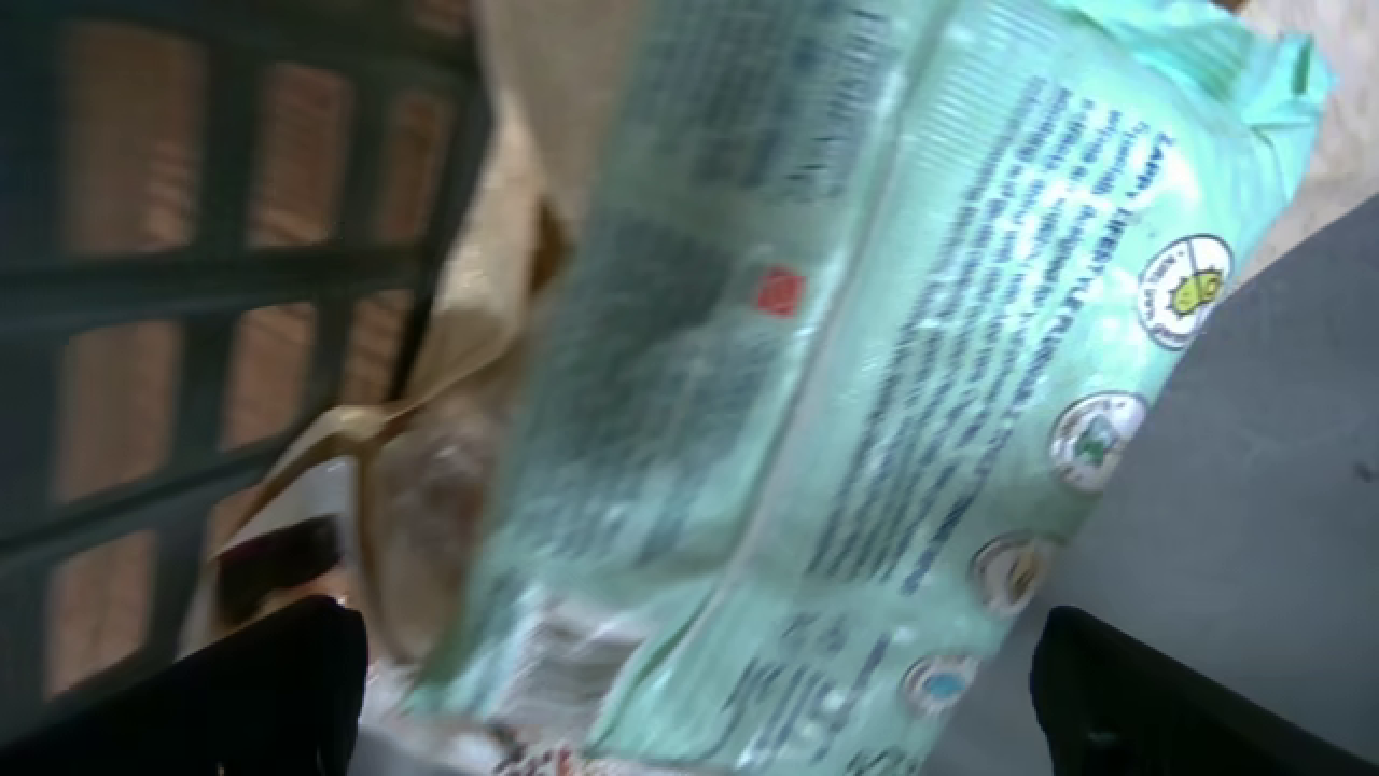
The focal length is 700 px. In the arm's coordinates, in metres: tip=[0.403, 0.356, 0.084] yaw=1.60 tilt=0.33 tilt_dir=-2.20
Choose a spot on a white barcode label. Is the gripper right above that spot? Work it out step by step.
White barcode label: pixel (576, 643)
Going straight down, the gripper lands at: (684, 637)
Gap right in the picture ~ -0.012 m
Gap up in the picture ~ 0.002 m
Picture right, in the arm's axes = (cos(yaw), sin(yaw)) = (cos(1.60), sin(1.60)) = (-0.029, 1.000)
Picture up, in the arm's axes = (-sin(yaw), cos(yaw)) = (-1.000, -0.029)
Move = gap right * picture right + gap up * picture up = -0.012 * (-0.029, 1.000) + 0.002 * (-1.000, -0.029) = (-0.002, -0.012) m
Goal = tip + move = (0.403, 0.356) + (-0.002, -0.012) = (0.401, 0.344) m
Distance to move = sqrt((-0.002)**2 + (-0.012)**2) = 0.012 m
Lined up (within 0.02 m)? 0.012 < 0.02, so yes
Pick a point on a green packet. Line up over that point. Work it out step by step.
Green packet: pixel (940, 203)
Going straight down, the gripper lands at: (684, 637)
Gap right in the picture ~ 0.028 m
Gap up in the picture ~ 0.058 m
Picture right, in the arm's axes = (cos(yaw), sin(yaw)) = (cos(1.60), sin(1.60)) = (-0.029, 1.000)
Picture up, in the arm's axes = (-sin(yaw), cos(yaw)) = (-1.000, -0.029)
Move = gap right * picture right + gap up * picture up = 0.028 * (-0.029, 1.000) + 0.058 * (-1.000, -0.029) = (-0.059, 0.026) m
Goal = tip + move = (0.403, 0.356) + (-0.059, 0.026) = (0.344, 0.382) m
Distance to move = sqrt((-0.059)**2 + 0.026**2) = 0.064 m
Already lined up (within 0.02 m)? 0.064 >= 0.02, so no
